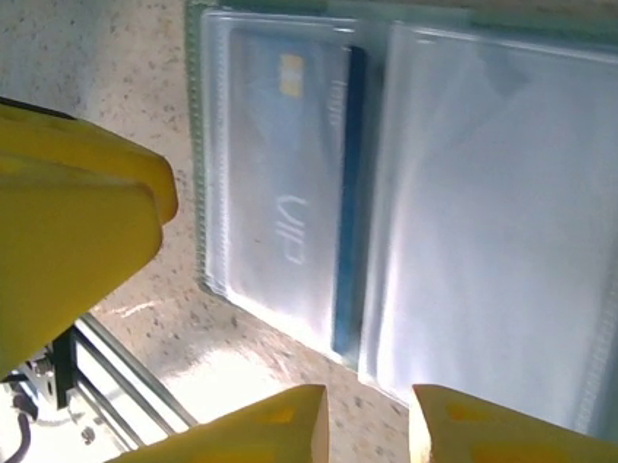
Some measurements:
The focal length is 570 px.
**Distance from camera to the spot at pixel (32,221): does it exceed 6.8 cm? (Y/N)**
Y.

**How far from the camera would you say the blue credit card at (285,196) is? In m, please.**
0.164 m.

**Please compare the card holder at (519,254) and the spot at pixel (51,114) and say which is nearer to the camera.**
The card holder at (519,254).

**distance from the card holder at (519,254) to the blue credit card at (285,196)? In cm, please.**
7.1 cm.

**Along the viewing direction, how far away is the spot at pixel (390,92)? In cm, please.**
13.0 cm.

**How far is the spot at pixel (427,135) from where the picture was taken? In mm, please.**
126 mm.

